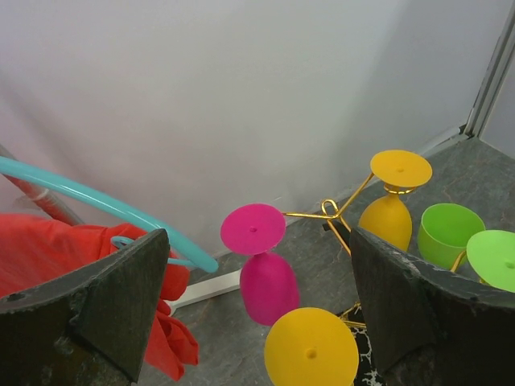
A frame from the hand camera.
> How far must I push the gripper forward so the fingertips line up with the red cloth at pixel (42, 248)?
Approximately 1.9 inches.
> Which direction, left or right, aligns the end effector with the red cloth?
Left.
